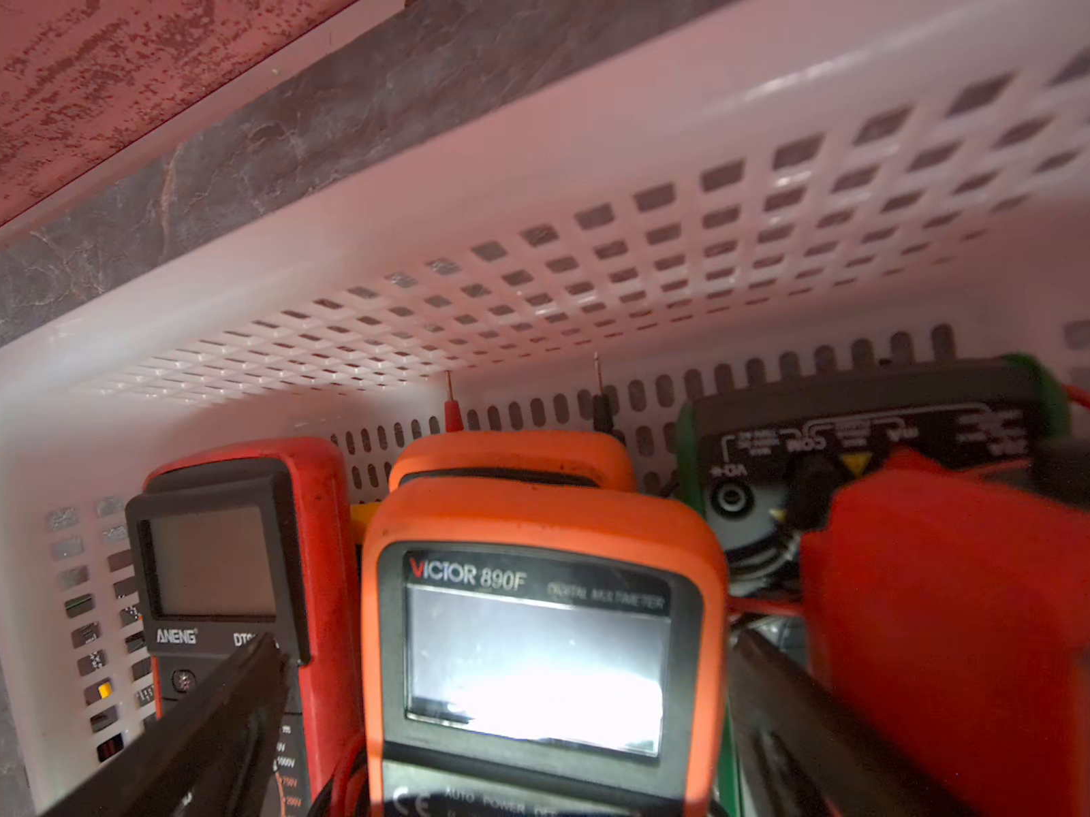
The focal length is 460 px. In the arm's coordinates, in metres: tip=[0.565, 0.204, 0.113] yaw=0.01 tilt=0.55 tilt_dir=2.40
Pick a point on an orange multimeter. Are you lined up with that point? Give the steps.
Orange multimeter: at (543, 636)
Where the gripper would land: (500, 662)
Gap right in the image: about 0.009 m
Gap up in the image: about 0.008 m
Image right, in the arm's axes = (cos(yaw), sin(yaw)) = (cos(0.01), sin(0.01)) = (1.000, 0.010)
Image up, in the arm's axes = (-sin(yaw), cos(yaw)) = (-0.010, 1.000)
Move = gap right * image right + gap up * image up = 0.009 * (1.000, 0.010) + 0.008 * (-0.010, 1.000) = (0.009, 0.008) m
New position = tip + move = (0.565, 0.204) + (0.009, 0.008) = (0.574, 0.212) m
Distance to move = sqrt(0.009^2 + 0.008^2) = 0.012 m
Lined up (within 0.02 m)? 0.012 < 0.02, so yes
